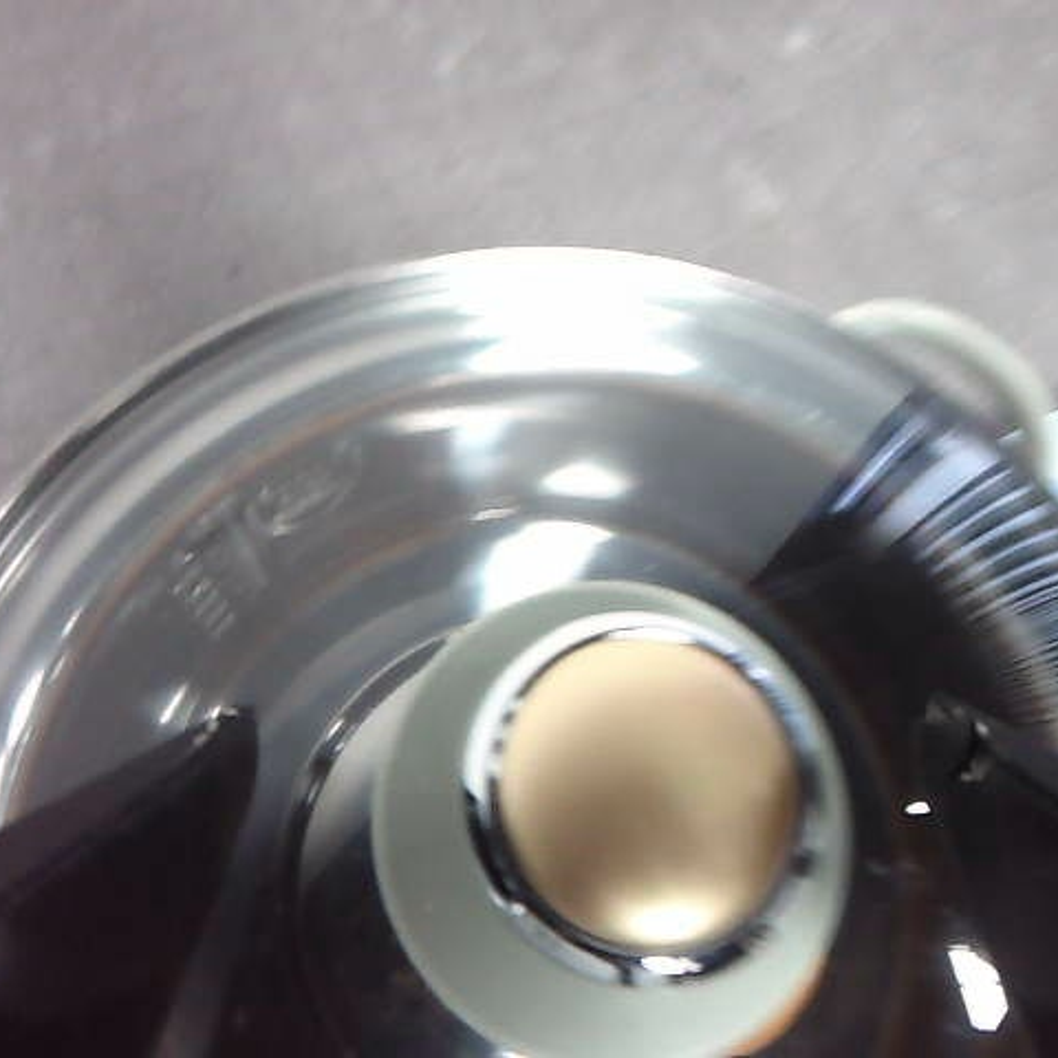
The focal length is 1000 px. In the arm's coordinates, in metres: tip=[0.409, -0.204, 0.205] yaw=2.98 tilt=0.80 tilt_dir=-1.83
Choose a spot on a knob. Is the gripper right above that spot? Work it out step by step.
Knob: pixel (642, 805)
Where the gripper would land: (588, 732)
Error right in the image ≈ 0.008 m
Error up in the image ≈ -0.009 m
Image right, in the arm's axes = (cos(yaw), sin(yaw)) = (cos(2.98), sin(2.98)) = (-0.987, 0.161)
Image up, in the arm's axes = (-sin(yaw), cos(yaw)) = (-0.161, -0.987)
Move = error right · image right + error up · image up = 0.008 · (-0.987, 0.161) + (-0.009) · (-0.161, -0.987) = (-0.006, 0.010) m
Target = tip + move = (0.409, -0.204) + (-0.006, 0.010) = (0.403, -0.194) m
Distance to move = √((-0.006)² + 0.010²) = 0.012 m
Lined up (within 0.02 m)? 0.012 < 0.02, so yes
